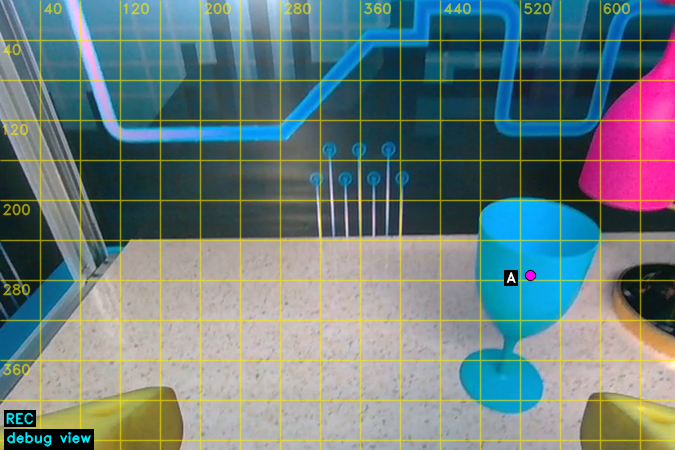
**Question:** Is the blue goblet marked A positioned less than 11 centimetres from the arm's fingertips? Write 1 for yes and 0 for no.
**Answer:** 0

